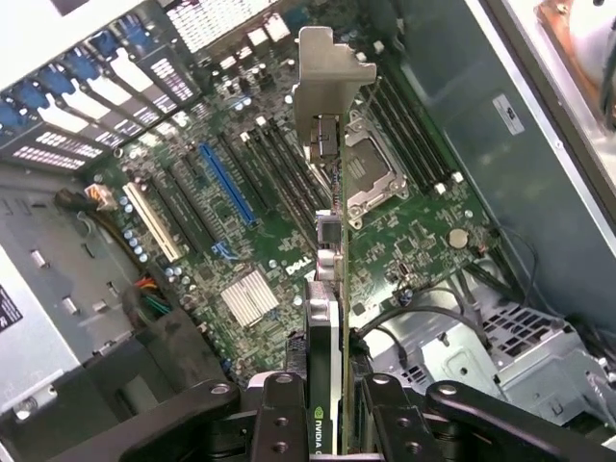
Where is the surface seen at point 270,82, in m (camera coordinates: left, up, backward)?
(0.037, 0.155, -0.382)

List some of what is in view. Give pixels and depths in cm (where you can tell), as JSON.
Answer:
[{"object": "gpu", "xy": [332, 289]}, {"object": "green motherboard", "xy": [259, 221], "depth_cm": 38.7}]

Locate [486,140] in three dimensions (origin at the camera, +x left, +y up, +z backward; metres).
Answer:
(-0.153, 0.082, -0.321)

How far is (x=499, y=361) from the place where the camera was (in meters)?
0.327

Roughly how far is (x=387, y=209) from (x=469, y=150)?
95 mm

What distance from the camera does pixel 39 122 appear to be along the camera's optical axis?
27.5 centimetres

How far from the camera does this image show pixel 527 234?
13.63 inches

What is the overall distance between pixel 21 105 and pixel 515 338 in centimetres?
44.4

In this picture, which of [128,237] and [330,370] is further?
[128,237]

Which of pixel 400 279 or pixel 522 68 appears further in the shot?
pixel 400 279

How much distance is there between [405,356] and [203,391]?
0.348 m

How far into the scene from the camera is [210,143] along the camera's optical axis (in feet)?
1.259

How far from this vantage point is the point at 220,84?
14.99 inches

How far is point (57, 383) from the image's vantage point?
0.239m

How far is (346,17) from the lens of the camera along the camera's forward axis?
15.05 inches

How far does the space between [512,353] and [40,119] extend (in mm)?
422

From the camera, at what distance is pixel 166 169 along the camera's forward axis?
377 millimetres
